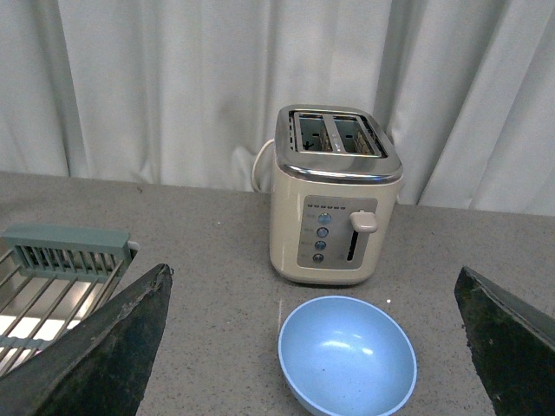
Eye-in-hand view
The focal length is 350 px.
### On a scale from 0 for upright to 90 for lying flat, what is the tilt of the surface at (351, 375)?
85°

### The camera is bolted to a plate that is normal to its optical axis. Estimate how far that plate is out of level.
57°

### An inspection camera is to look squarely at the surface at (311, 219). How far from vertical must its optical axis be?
87°

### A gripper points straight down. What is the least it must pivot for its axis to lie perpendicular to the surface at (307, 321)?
61°

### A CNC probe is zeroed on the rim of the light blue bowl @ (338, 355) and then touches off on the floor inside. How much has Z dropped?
53 mm

